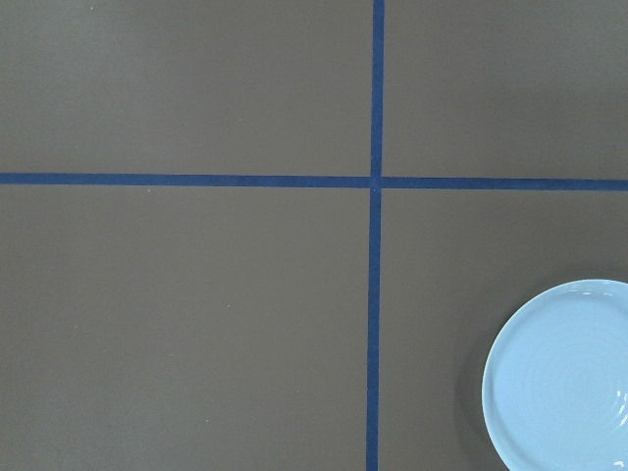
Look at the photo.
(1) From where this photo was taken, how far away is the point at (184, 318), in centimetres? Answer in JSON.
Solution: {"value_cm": 40.1}
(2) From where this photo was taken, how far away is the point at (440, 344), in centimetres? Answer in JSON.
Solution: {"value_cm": 40.2}
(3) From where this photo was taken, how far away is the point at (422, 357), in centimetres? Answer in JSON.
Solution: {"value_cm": 40.1}
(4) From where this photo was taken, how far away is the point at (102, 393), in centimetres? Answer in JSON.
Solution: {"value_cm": 39.5}
